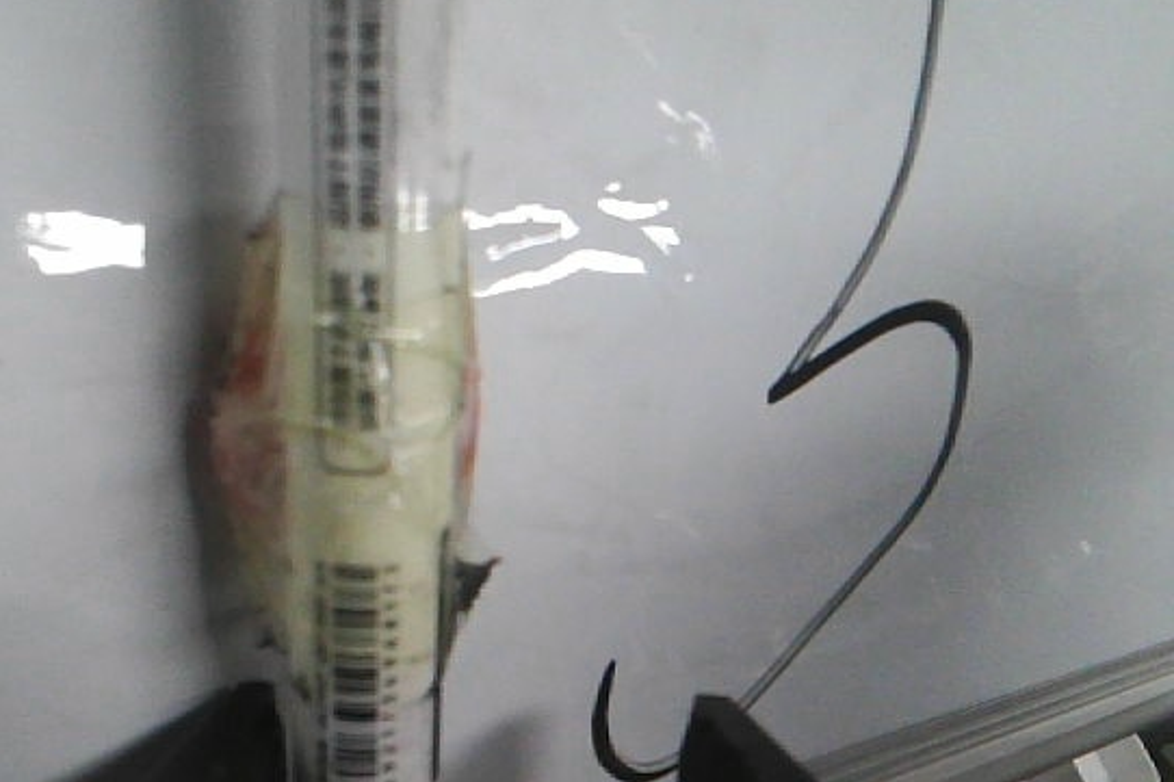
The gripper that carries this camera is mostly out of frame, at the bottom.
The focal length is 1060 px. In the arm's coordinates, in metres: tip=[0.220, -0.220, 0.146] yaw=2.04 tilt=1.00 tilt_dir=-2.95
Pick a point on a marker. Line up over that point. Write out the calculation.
Marker: pixel (369, 529)
Going straight down, the gripper lands at: (478, 767)
Error right in the image: about -0.022 m
Error up in the image: about 0.011 m
Image right, in the arm's axes = (cos(yaw), sin(yaw)) = (cos(2.04), sin(2.04)) = (-0.452, 0.892)
Image up, in the arm's axes = (-sin(yaw), cos(yaw)) = (-0.892, -0.452)
Move = error right * image right + error up * image up = -0.022 * (-0.452, 0.892) + 0.011 * (-0.892, -0.452) = (0.000, -0.025) m
New position = tip + move = (0.220, -0.220) + (0.000, -0.025) = (0.220, -0.245) m
Length of the move = sqrt(0.000^2 + (-0.025)^2) = 0.025 m
Lined up before moving (within 0.02 m)? 0.025 >= 0.02, so no
